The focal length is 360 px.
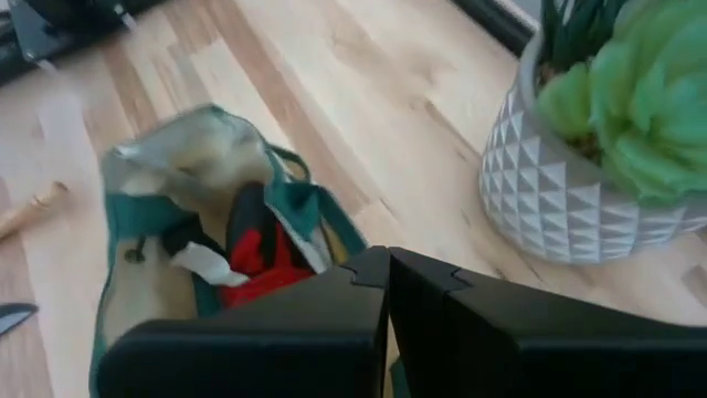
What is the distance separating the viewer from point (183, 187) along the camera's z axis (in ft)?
0.68

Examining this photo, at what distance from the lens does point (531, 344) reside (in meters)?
0.04

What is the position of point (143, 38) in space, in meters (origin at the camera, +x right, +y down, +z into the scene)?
(-0.252, -0.195, 0.424)

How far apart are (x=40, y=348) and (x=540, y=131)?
40.2 centimetres

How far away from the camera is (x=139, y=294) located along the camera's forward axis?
0.602ft

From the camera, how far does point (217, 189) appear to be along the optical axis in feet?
0.70

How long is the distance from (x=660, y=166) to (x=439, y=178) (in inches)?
6.96

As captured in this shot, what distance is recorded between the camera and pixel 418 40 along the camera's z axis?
0.37 m

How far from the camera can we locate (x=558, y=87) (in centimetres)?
16.3

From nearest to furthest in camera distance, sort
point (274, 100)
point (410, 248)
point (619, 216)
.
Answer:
point (619, 216), point (410, 248), point (274, 100)

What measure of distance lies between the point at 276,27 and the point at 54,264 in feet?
1.06

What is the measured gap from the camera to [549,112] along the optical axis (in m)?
0.17

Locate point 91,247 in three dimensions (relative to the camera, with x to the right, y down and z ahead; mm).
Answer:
(-240, 42, 324)

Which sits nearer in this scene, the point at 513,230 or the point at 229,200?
the point at 229,200

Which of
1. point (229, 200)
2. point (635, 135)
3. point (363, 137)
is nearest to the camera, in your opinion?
point (635, 135)

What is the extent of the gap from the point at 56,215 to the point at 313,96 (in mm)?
273

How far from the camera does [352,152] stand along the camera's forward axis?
0.33 m

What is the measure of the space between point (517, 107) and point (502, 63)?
0.599ft

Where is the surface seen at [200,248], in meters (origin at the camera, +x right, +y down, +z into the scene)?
(-0.084, 0.026, 0.195)

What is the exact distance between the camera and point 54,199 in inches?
13.70

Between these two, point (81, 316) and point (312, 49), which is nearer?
point (81, 316)

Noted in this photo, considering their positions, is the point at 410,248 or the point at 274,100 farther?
the point at 274,100

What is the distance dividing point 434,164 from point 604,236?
0.14m
